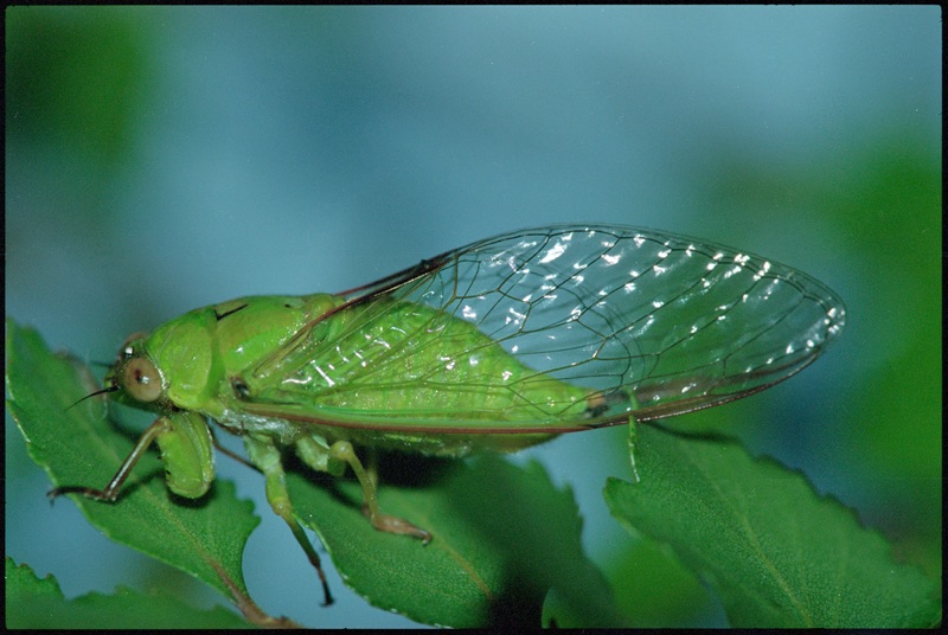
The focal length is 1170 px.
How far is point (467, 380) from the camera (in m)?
0.049
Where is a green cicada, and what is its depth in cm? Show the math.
Position in the image: (467, 356)
Edge pixels: (52, 492), (834, 296)
Size in the image = sqrt((834 - 52)^2 + (492 - 296)^2) = 806 px
Actual size: about 3.4 cm
Depth = focal length * actual size / size in the image = 1170 * 3.4 / 806 = 4.9 cm
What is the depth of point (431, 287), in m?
0.051
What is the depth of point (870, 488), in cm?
5.4
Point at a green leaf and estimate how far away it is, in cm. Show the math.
Position in the image: (466, 545)
Edge pixels: (298, 514), (599, 571)
Size in the image = sqrt((599 - 298)^2 + (571 - 514)^2) = 306 px
Actual size: about 1.1 cm
Depth = focal length * actual size / size in the image = 1170 * 1.1 / 306 = 4.2 cm
